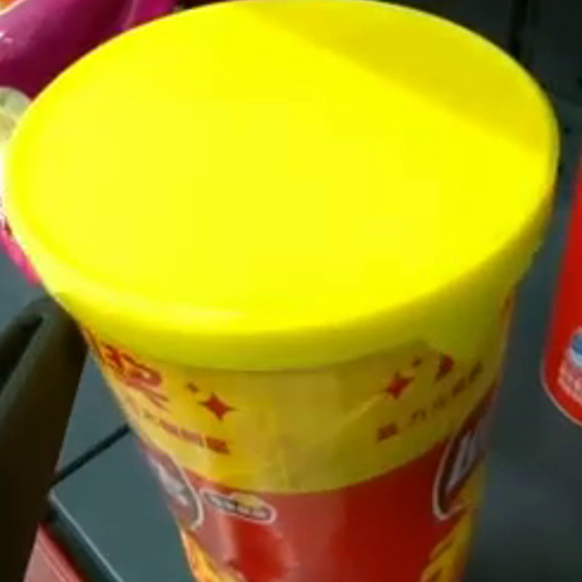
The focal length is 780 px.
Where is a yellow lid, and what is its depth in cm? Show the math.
Pixel: (286, 157)
Edges: (8, 182), (552, 182)
Apparent span = 552 - 8 = 544 px
Actual span: about 6.4 cm
Depth = focal length * actual span / apparent span = 780 * 6.4 / 544 = 9.2 cm
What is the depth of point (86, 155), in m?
0.095
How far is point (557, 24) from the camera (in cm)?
35.4
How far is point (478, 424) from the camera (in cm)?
11.5
